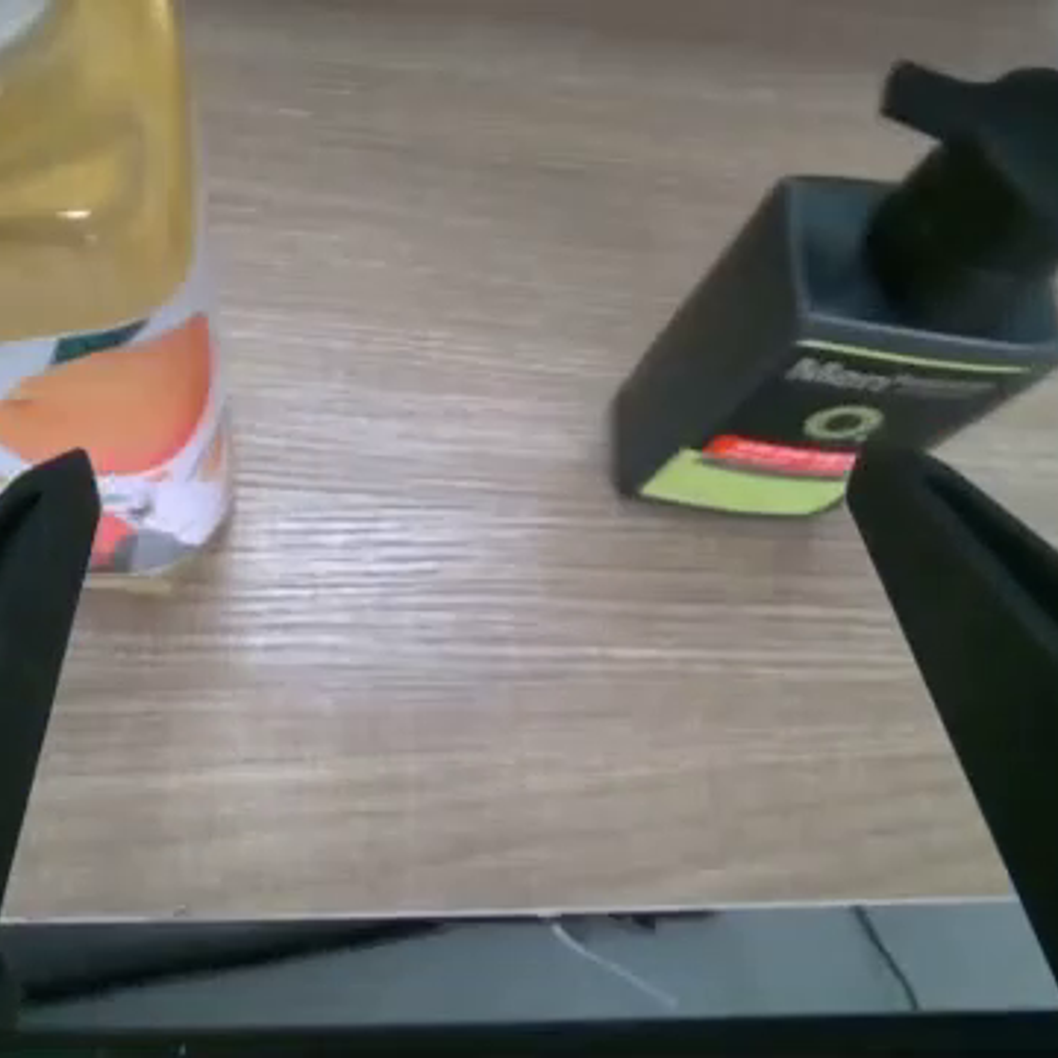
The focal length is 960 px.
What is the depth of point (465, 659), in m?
0.265
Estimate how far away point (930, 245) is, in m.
0.178
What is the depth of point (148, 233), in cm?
13.3
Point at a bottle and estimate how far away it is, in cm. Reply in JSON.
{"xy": [862, 327], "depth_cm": 18.9}
